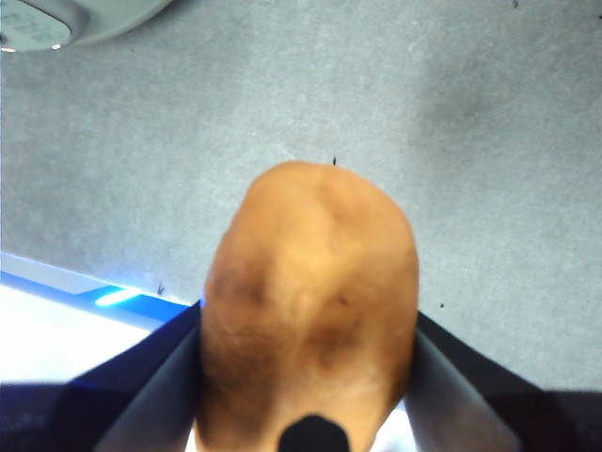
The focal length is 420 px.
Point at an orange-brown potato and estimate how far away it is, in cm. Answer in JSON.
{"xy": [310, 311], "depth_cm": 8.5}
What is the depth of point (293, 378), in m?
0.09
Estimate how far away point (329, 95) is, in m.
0.29
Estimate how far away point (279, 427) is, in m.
0.09
